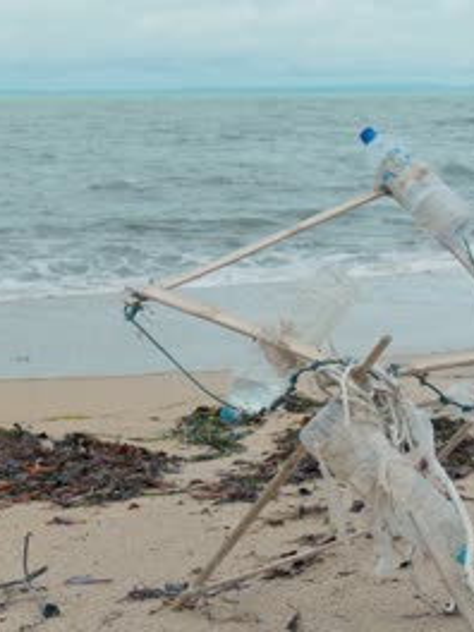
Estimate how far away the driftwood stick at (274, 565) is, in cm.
372.3
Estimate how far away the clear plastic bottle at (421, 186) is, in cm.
361.5
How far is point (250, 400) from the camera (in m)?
3.150
